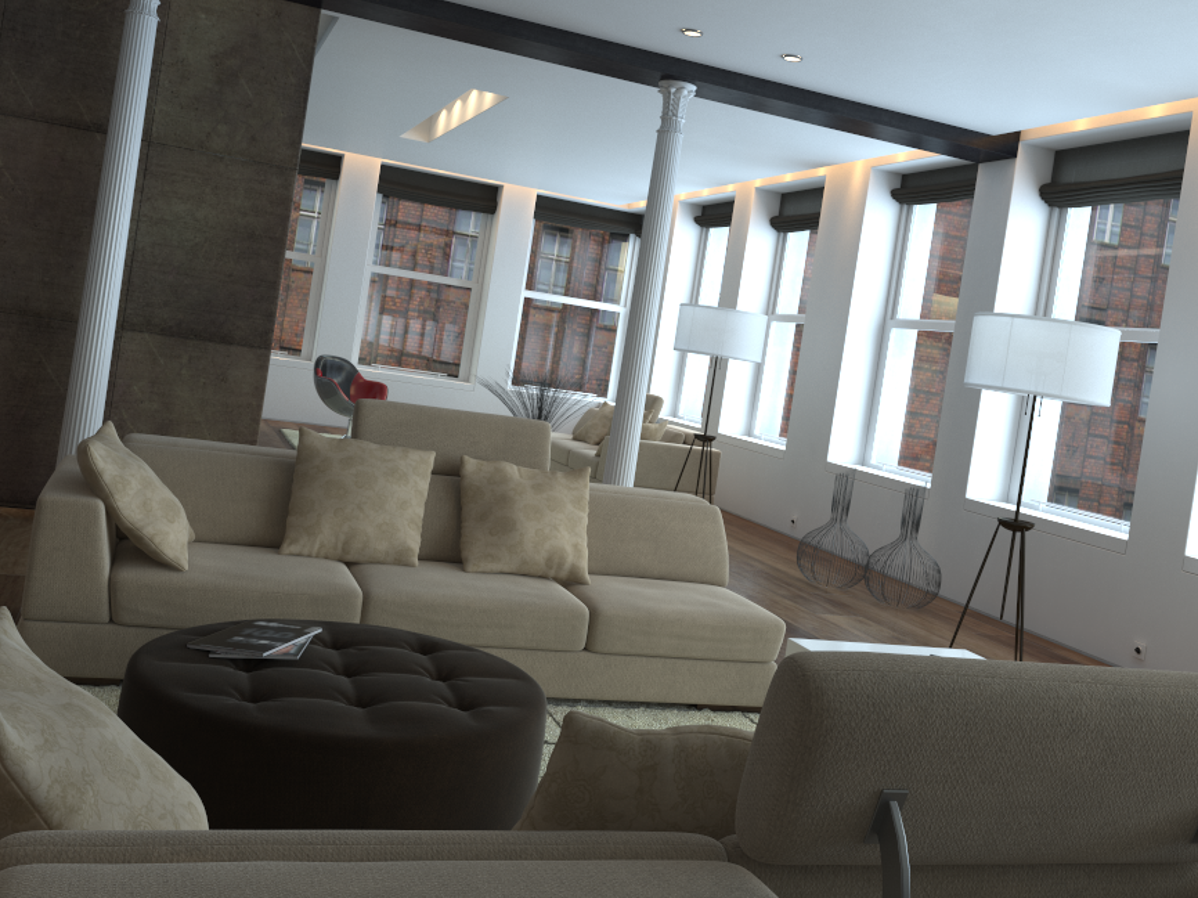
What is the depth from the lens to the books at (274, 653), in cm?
321.9
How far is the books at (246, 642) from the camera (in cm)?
322.5
